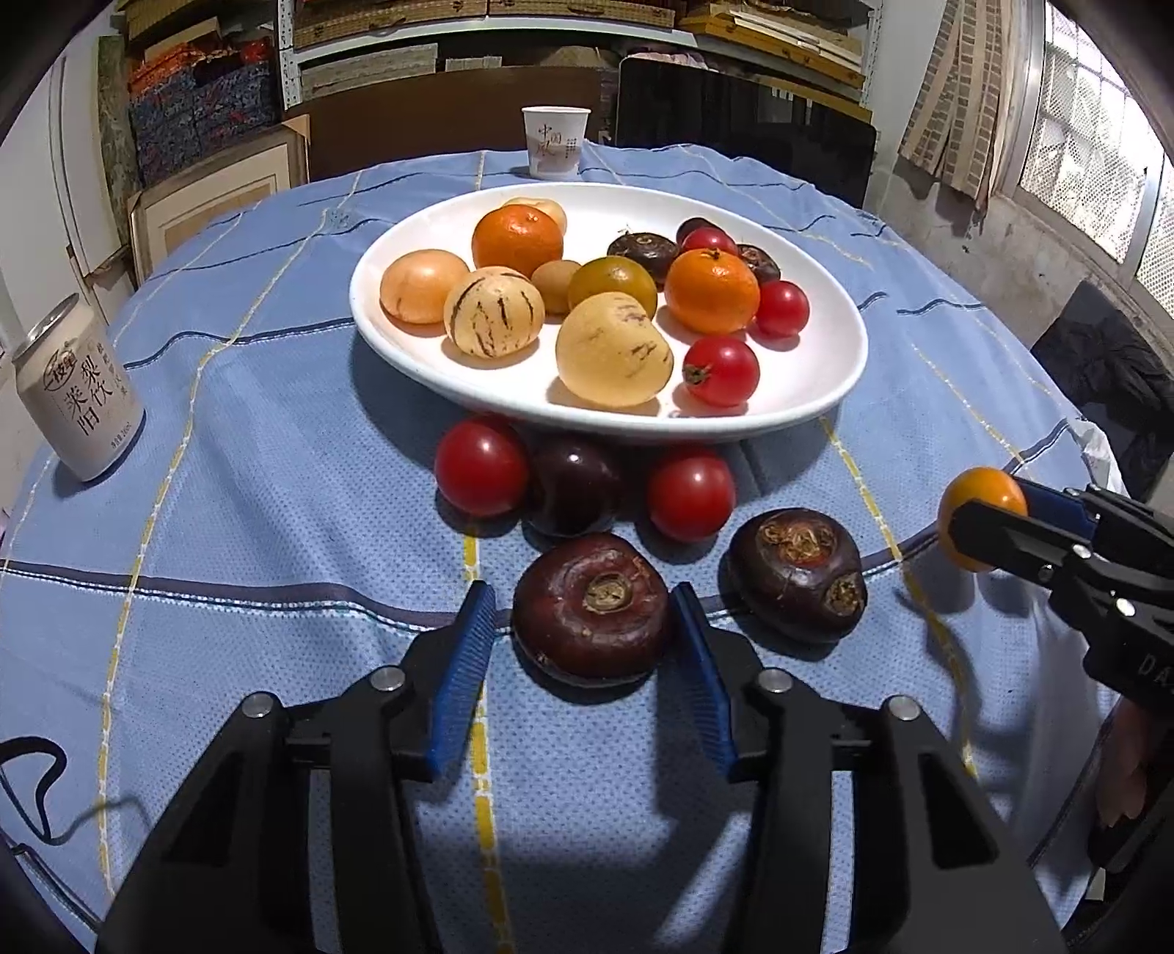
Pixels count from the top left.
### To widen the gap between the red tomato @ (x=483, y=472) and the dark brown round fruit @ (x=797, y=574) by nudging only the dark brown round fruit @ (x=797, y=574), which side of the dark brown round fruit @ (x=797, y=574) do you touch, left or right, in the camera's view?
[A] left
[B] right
A

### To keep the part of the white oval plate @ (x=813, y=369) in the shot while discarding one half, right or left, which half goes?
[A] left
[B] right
A

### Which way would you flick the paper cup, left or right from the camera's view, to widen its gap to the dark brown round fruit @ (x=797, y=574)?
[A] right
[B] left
B

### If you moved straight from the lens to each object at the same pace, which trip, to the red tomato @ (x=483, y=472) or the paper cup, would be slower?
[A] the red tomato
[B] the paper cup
B

